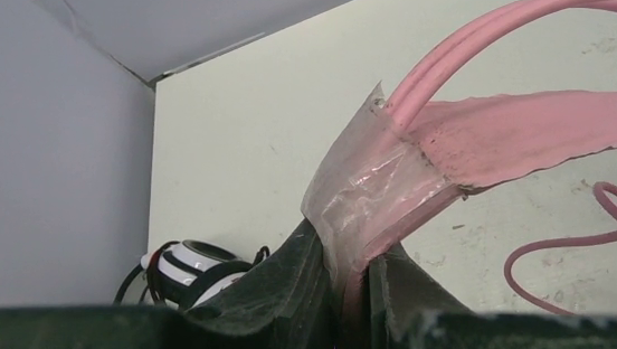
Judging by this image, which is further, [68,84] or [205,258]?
[68,84]

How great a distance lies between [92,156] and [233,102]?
0.193 meters

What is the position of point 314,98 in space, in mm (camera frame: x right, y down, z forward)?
(10, -97, 623)

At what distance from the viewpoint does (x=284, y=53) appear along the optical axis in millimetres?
679

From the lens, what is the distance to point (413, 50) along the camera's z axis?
58.0 centimetres

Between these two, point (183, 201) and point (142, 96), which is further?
point (142, 96)

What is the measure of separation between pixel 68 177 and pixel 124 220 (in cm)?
9.3

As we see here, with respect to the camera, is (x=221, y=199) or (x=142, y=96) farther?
(x=142, y=96)

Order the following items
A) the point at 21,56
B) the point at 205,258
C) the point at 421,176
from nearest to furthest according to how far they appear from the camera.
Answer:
the point at 421,176 → the point at 205,258 → the point at 21,56

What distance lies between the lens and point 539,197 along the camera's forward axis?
443 millimetres

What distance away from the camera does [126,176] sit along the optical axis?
708mm

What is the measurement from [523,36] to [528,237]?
0.764ft

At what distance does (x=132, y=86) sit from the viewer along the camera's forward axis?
778 millimetres

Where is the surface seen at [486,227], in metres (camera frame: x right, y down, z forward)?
(0.175, 0.052, 0.456)

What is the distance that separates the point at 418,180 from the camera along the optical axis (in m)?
0.109

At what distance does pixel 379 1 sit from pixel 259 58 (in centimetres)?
18.6

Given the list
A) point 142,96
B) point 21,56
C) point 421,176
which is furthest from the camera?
point 142,96

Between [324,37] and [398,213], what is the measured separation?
0.581 m

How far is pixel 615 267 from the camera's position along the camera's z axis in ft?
1.276

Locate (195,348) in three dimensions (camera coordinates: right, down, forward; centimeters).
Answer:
(-0.8, 1.3, 3.8)

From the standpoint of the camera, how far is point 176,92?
75.4 cm

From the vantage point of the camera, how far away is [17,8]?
2.057ft

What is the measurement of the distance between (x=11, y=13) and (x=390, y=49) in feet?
1.501
